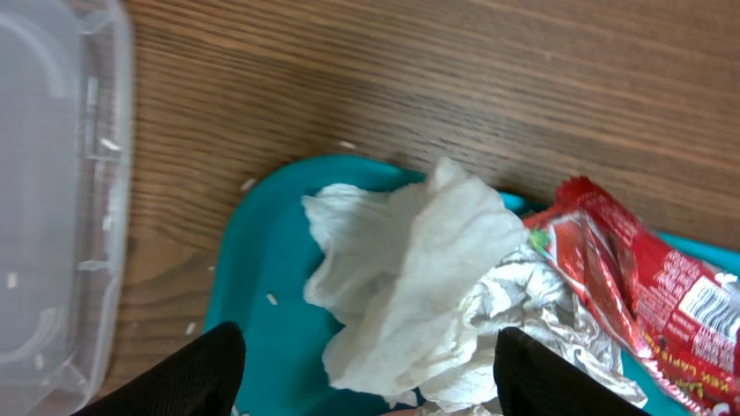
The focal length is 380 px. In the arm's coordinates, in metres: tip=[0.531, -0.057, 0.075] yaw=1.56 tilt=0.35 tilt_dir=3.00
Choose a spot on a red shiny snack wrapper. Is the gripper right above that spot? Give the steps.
Red shiny snack wrapper: pixel (659, 296)
Where the gripper would land: (364, 304)
Gap right in the image: about 0.127 m
Gap up in the image: about -0.009 m (measured in the arm's xy plane; from this camera angle, the point appears above the landing spot)
Image right, in the arm's axes = (cos(yaw), sin(yaw)) = (cos(1.56), sin(1.56)) = (0.011, 1.000)
Image up, in the arm's axes = (-sin(yaw), cos(yaw)) = (-1.000, 0.011)
Move = gap right * image right + gap up * image up = 0.127 * (0.011, 1.000) + (-0.009) * (-1.000, 0.011) = (0.010, 0.127) m
New position = tip + move = (0.531, -0.057) + (0.010, 0.127) = (0.541, 0.070) m
Length of the move = sqrt(0.010^2 + 0.127^2) = 0.127 m
Lined up (within 0.02 m)? 0.127 >= 0.02, so no
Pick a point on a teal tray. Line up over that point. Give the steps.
Teal tray: pixel (271, 258)
Where the gripper would land: (364, 304)
Gap right in the image: about -0.040 m
Gap up in the image: about 0.005 m
Image right, in the arm's axes = (cos(yaw), sin(yaw)) = (cos(1.56), sin(1.56)) = (0.011, 1.000)
Image up, in the arm's axes = (-sin(yaw), cos(yaw)) = (-1.000, 0.011)
Move = gap right * image right + gap up * image up = -0.040 * (0.011, 1.000) + 0.005 * (-1.000, 0.011) = (-0.005, -0.040) m
New position = tip + move = (0.531, -0.057) + (-0.005, -0.040) = (0.526, -0.097) m
Length of the move = sqrt((-0.005)^2 + (-0.040)^2) = 0.040 m
Lined up before the move (within 0.02 m)? 0.040 >= 0.02, so no
